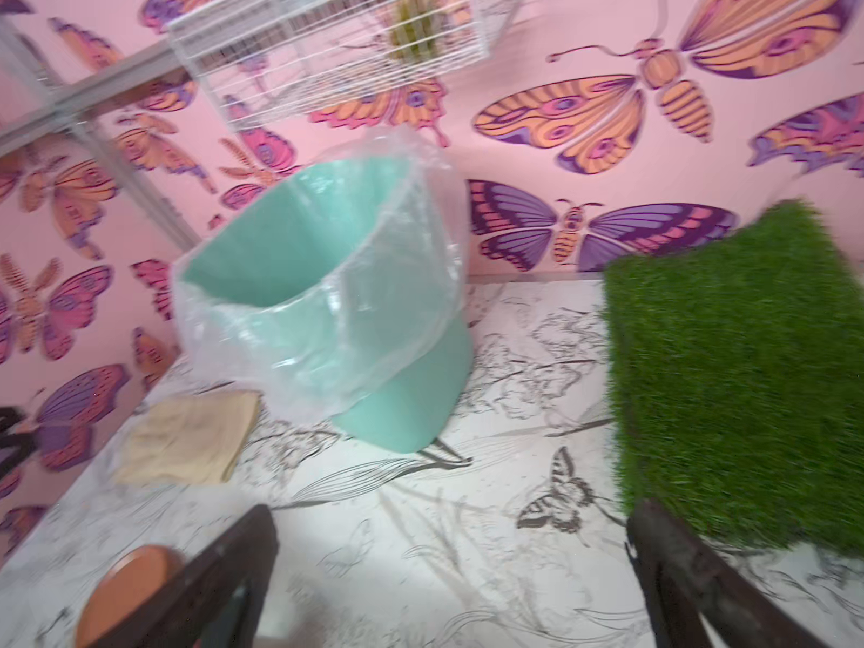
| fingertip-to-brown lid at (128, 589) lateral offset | Left 0.282 metres |
